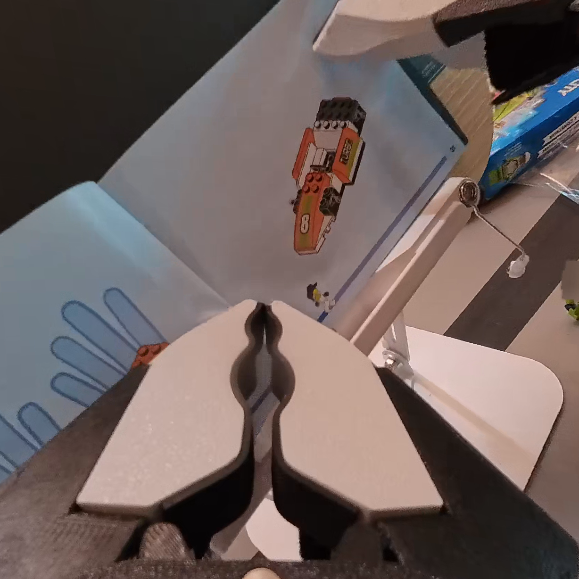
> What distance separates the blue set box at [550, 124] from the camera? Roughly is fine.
Depth: 39 cm.
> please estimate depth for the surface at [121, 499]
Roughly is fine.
6 cm from the camera.
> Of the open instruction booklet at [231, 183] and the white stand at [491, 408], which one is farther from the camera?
I'd go with the white stand.
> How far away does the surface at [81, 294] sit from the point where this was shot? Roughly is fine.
12 cm.
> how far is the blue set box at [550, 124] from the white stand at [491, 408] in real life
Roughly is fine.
Straight line: 28 cm.
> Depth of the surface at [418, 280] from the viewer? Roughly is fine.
Depth: 17 cm.
